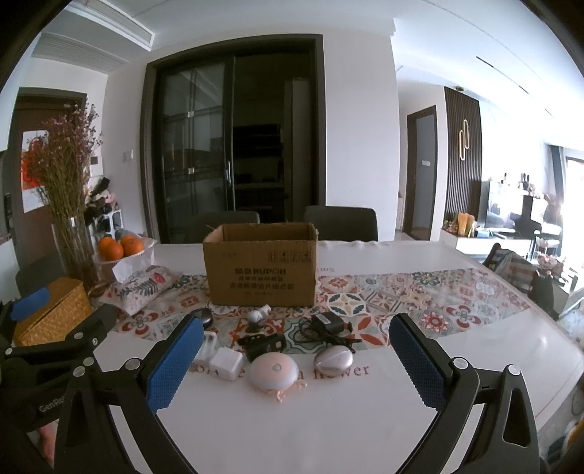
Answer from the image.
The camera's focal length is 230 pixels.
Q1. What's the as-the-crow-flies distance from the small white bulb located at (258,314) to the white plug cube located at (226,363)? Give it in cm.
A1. roughly 14 centimetres

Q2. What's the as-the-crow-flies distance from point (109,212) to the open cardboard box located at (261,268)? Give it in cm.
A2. roughly 193 centimetres

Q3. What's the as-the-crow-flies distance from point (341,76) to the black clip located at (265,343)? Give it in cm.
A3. roughly 181 centimetres

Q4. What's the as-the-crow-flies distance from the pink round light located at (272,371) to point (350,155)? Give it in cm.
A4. roughly 160 centimetres

